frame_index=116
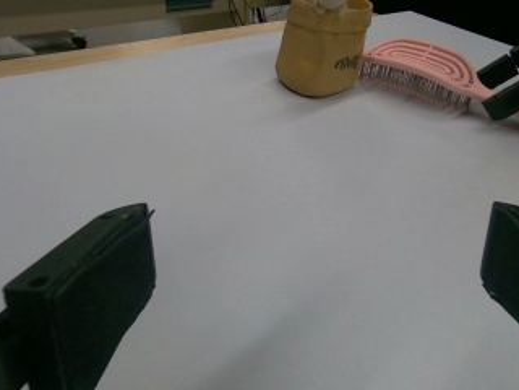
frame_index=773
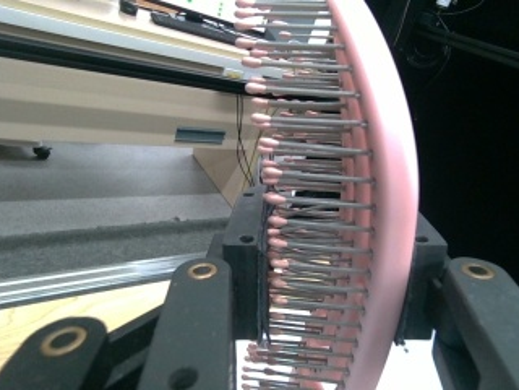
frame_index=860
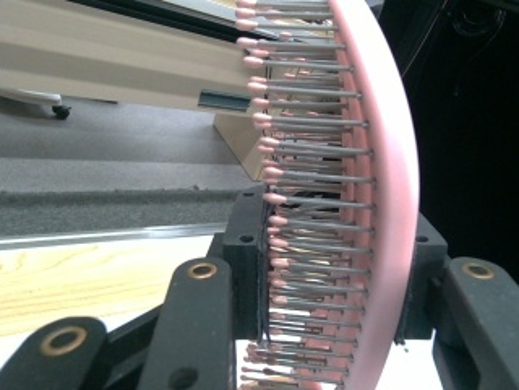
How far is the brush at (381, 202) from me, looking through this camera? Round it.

3 in

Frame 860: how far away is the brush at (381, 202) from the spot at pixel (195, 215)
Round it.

54 in

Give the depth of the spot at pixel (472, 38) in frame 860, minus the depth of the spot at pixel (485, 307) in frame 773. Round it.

43 in

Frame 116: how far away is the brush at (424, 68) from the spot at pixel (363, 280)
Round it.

10 in

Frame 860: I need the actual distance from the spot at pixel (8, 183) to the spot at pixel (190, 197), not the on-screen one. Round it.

24 in

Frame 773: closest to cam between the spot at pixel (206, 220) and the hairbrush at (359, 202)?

The hairbrush at (359, 202)

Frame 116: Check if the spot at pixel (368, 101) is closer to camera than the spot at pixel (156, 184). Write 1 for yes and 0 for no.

0

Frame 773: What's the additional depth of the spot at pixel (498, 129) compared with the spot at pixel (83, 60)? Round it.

8 in

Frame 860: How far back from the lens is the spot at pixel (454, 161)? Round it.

49 in

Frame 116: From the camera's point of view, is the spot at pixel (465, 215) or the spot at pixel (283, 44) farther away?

The spot at pixel (283, 44)

